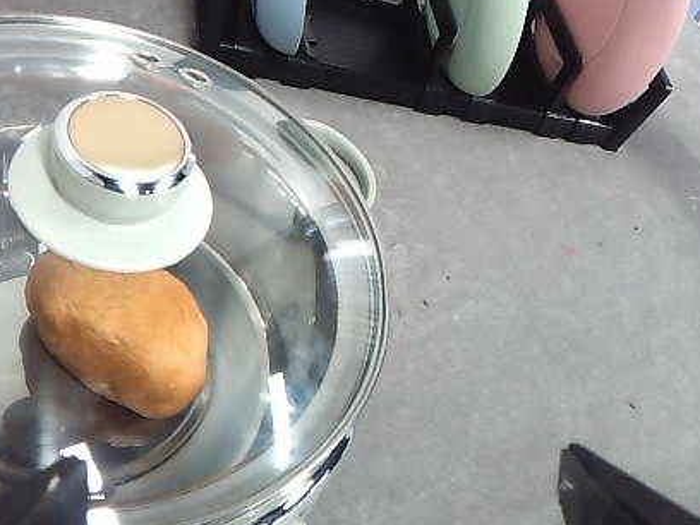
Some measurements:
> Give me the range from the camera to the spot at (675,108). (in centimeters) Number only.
86
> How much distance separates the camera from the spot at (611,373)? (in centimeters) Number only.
58
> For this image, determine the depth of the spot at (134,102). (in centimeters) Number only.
28
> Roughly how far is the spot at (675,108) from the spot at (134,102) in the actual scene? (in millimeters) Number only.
730
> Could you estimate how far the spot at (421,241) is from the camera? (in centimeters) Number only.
58
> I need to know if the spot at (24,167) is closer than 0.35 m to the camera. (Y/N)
Y
